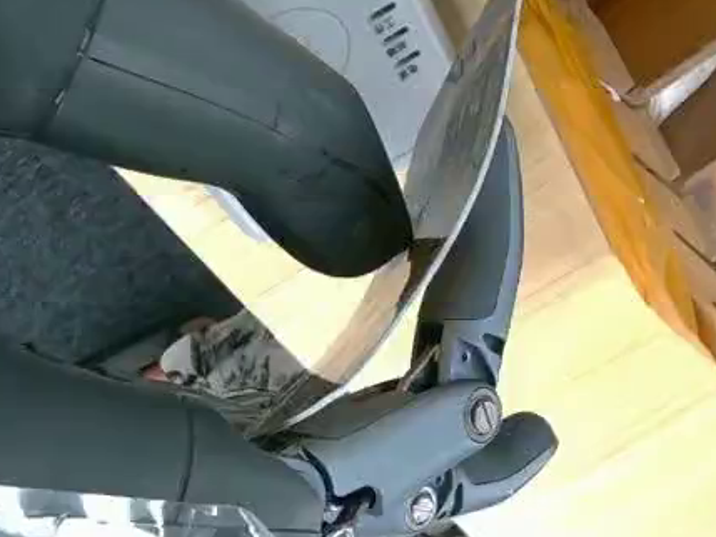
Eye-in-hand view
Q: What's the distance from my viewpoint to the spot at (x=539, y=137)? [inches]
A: About 10.8 inches.
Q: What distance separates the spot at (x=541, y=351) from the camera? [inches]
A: About 13.5 inches.
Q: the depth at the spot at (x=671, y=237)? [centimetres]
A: The camera is 20.3 centimetres from the spot at (x=671, y=237).
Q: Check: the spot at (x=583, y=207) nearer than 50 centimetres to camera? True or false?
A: true
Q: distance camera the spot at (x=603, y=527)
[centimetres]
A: Somewhere near 44.4 centimetres.
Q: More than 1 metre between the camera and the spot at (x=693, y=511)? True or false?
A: false
